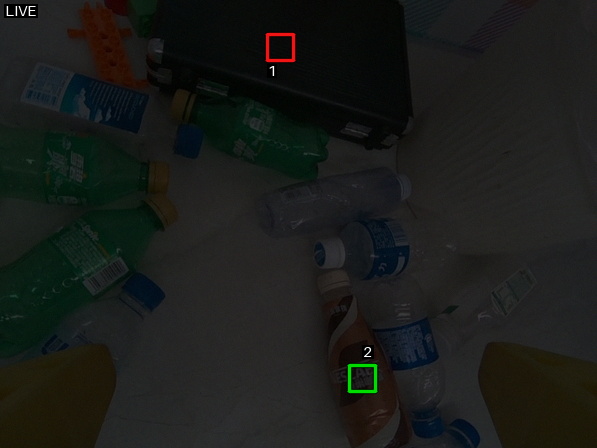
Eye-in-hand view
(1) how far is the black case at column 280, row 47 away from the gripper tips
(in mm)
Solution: 369mm in a straight line.
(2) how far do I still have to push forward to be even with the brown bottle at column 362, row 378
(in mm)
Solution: Close to 161mm.
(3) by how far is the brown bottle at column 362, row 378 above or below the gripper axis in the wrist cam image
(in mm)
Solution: Jog 189mm down.
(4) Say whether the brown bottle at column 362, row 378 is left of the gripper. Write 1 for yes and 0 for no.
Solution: 0
